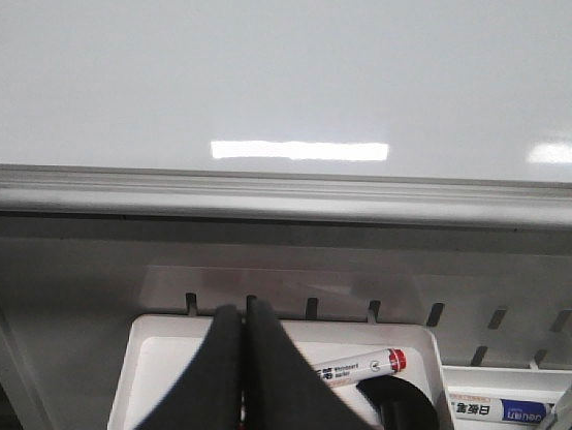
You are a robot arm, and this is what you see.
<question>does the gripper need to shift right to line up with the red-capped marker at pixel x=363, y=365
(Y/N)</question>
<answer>Y</answer>
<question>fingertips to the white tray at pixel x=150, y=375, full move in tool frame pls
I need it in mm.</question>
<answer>60 millimetres to the left, 147 millimetres down, 170 millimetres forward</answer>
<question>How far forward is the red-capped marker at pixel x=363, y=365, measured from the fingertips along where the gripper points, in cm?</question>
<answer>17.0 centimetres</answer>
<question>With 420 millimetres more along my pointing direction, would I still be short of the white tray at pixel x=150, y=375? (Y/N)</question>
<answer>N</answer>
